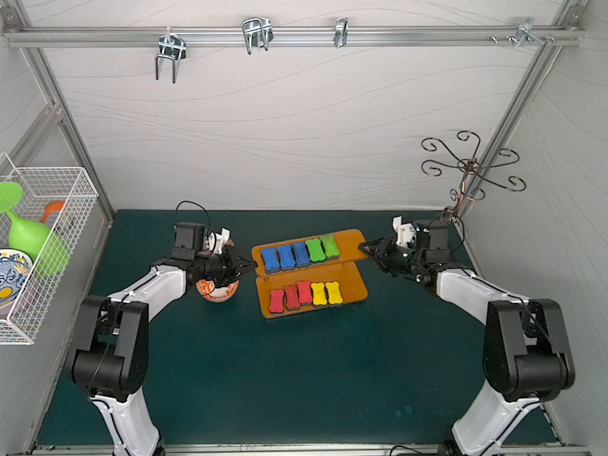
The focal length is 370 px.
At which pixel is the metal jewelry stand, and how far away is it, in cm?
(471, 172), 89.4 cm
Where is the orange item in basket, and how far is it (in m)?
(50, 207), 0.788 m
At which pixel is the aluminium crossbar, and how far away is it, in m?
(534, 38), 0.752 m
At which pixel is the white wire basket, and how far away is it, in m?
(8, 261), 0.640 m
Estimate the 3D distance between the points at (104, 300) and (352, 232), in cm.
65.0
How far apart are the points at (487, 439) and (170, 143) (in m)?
1.002
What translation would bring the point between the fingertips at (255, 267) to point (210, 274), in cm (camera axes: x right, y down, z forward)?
-9.6, 0.9, -9.8
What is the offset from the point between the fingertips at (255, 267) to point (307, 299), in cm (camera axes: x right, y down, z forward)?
13.5, 8.8, 6.7
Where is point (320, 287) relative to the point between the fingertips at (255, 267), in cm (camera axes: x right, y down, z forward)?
17.4, 5.9, 9.1
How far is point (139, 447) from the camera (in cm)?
61.3
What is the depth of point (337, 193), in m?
1.222
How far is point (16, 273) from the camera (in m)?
0.650
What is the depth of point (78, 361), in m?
0.503
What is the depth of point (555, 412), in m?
0.887
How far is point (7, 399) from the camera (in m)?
0.783
